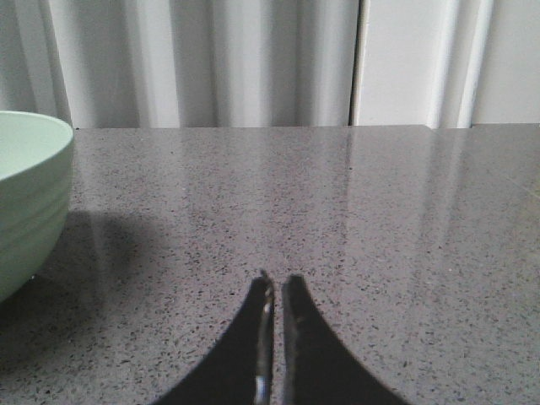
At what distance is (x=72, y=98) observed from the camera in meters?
0.63

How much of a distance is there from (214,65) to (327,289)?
46.3 cm

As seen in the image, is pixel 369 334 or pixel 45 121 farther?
pixel 45 121

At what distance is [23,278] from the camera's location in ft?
0.74

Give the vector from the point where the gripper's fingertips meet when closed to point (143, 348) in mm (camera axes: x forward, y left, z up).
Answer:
(103, 69, -50)

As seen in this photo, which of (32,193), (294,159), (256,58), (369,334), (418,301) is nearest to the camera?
(32,193)

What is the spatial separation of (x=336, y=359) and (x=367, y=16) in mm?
594

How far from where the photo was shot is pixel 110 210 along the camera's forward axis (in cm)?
37.2

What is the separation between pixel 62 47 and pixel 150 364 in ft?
1.80

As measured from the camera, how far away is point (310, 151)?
53.3cm

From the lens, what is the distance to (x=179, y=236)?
0.33 m

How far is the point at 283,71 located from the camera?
2.036 feet

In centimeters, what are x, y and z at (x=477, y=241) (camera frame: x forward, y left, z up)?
(32.3, -15.8, -3.7)

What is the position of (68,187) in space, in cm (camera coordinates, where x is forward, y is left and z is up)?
(24.2, 11.9, 0.4)

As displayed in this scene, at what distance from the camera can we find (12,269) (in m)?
0.21

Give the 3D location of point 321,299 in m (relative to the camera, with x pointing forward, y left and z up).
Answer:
(0.257, -0.030, -0.066)

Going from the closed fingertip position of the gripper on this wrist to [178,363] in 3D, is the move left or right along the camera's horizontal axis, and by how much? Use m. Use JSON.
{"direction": "left", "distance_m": 0.049}

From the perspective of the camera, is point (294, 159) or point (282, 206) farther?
point (294, 159)

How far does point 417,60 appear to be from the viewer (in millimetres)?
610

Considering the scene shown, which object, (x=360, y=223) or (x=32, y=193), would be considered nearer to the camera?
(x=32, y=193)

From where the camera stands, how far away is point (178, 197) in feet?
1.31

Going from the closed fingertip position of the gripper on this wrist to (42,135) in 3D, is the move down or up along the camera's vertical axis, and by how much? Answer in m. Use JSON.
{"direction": "up", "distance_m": 0.072}

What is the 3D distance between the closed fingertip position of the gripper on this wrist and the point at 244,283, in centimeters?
15.9

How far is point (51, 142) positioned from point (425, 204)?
312mm

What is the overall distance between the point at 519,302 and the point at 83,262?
0.946 ft

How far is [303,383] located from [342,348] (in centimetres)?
1.4

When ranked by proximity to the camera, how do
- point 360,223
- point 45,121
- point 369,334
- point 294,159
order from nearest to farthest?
point 369,334, point 45,121, point 360,223, point 294,159
